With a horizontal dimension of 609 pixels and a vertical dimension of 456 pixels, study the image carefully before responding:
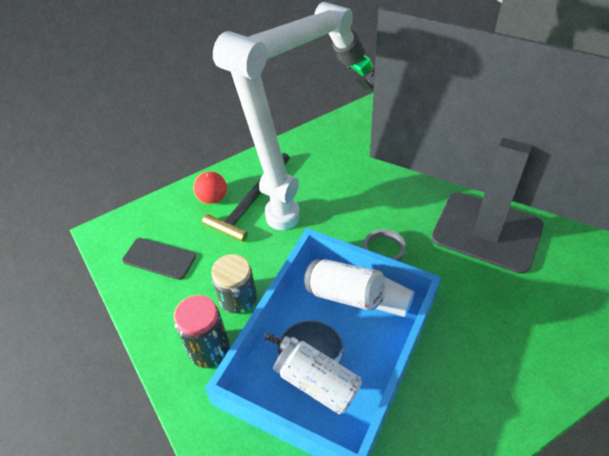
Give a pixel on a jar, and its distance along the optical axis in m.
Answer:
[345,283], 1.047 m

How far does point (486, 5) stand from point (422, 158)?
8.006 feet

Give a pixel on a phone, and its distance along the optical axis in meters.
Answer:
[159,258], 1.265 meters

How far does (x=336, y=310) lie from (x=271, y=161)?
334 mm

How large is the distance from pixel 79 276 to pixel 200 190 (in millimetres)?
1071

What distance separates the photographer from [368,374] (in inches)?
42.36

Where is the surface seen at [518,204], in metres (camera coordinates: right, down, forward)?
(0.502, -0.055, 1.327)

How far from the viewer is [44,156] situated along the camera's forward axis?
8.507 feet

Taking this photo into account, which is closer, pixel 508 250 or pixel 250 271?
pixel 250 271

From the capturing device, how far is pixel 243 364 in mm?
1097

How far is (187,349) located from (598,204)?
824 millimetres

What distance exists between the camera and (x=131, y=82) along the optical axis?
291.7 centimetres

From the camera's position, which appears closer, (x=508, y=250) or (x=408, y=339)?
(x=408, y=339)

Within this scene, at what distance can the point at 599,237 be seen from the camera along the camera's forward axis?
4.126 ft

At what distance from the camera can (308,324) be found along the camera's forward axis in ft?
3.634

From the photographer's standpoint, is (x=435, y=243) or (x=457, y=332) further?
(x=435, y=243)

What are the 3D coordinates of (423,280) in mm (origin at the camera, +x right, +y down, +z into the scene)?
(240, 106, 1134)

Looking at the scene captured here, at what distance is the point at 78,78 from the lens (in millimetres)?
2959

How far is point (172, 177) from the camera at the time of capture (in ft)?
8.105
